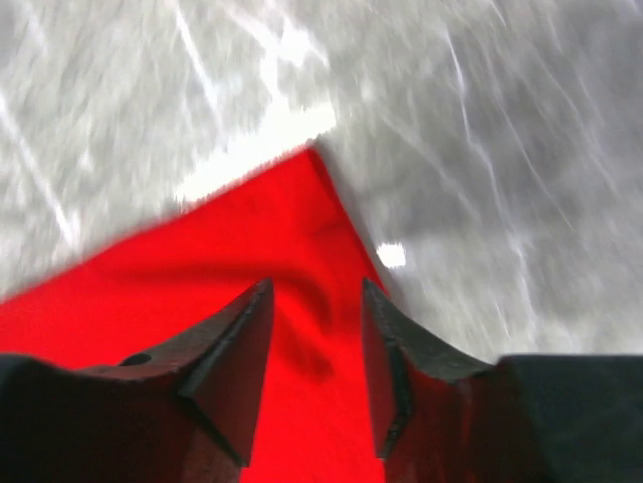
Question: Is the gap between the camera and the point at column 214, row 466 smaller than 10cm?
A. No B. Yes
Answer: B.

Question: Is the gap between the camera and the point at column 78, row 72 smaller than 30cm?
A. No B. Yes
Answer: B.

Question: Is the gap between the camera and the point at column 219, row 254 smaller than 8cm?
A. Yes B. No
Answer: B.

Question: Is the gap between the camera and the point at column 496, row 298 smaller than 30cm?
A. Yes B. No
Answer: A.

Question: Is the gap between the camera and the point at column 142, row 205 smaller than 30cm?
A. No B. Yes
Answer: B.

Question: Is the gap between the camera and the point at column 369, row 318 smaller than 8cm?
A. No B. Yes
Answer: A.

